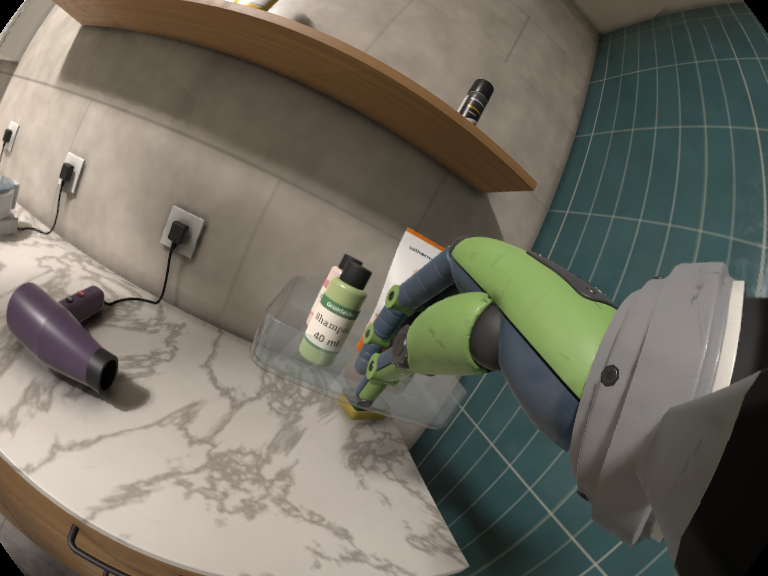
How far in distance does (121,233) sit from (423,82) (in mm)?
754

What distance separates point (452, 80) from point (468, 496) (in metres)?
0.99

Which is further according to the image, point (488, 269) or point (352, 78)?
point (352, 78)

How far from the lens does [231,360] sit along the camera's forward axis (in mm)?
452

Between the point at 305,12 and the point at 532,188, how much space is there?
0.63 meters

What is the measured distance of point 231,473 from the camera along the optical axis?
240mm

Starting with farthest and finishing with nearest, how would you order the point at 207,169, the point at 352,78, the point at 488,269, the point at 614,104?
the point at 614,104
the point at 207,169
the point at 352,78
the point at 488,269

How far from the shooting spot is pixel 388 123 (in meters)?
0.49

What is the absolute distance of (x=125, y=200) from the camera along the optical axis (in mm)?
392

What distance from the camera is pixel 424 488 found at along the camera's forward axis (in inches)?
14.68

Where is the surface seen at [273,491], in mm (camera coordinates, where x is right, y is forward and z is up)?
(-131, 249, -241)

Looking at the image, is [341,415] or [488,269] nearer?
[488,269]

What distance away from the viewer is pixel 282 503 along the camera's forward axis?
0.24 m

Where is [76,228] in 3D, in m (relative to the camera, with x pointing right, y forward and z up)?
(-0.733, 0.354, 0.142)

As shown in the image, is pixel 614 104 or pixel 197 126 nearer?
pixel 197 126

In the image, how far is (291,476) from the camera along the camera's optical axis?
287 mm

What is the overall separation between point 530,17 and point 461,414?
1.26m

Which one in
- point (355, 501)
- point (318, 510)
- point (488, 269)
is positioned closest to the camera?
point (488, 269)

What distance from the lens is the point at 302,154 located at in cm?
48.7

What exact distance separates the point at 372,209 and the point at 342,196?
0.07 m

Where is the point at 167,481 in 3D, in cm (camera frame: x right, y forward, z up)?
(-22.5, 17.5, -20.1)

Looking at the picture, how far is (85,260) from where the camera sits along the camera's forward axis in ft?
1.19

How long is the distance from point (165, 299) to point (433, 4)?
3.182 feet
